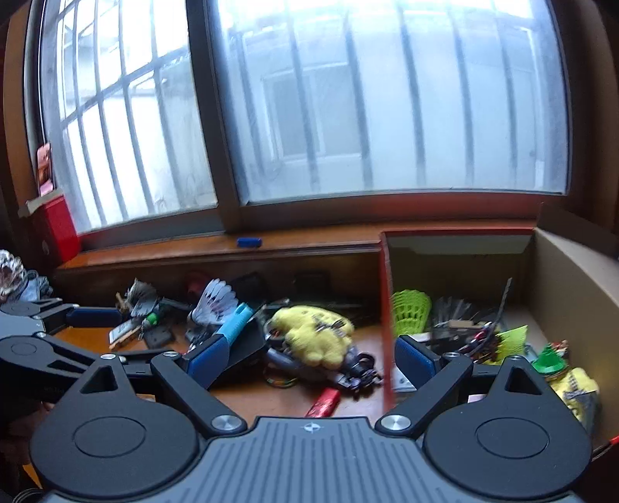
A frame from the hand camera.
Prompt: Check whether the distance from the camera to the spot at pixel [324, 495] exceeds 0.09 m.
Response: no

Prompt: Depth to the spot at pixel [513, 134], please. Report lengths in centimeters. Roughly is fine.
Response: 48 cm

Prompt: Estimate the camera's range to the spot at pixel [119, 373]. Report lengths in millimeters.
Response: 66 mm

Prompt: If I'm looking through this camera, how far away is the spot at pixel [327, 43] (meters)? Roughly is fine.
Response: 0.46 m

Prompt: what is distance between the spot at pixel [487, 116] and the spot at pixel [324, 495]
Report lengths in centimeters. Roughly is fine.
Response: 69 cm

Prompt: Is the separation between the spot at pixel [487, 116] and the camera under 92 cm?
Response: yes

